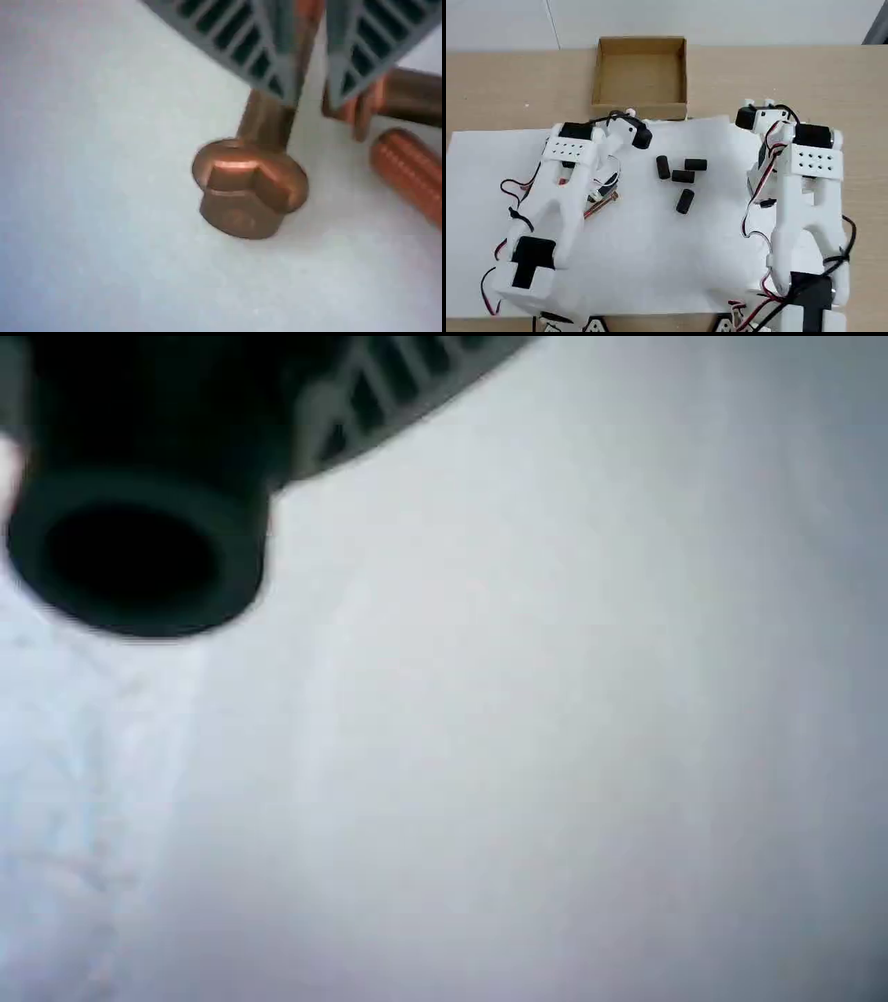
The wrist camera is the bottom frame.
depth of point <826, 630>
Answer in a sentence. Point <826, 630> has a depth from the camera of 189 millimetres.
depth of point <788, 447>
Answer in a sentence. Point <788, 447> has a depth from the camera of 168 millimetres.
depth of point <803, 598>
Answer in a sentence. Point <803, 598> has a depth from the camera of 185 millimetres.
depth of point <818, 457>
Answer in a sentence. Point <818, 457> has a depth from the camera of 168 millimetres.
depth of point <535, 726>
Answer in a sentence. Point <535, 726> has a depth from the camera of 208 millimetres.
Point <826, 630> from point <535, 726>, distance? Tell me briefly. Straight-line distance, point <826, 630> to point <535, 726>: 91 millimetres.
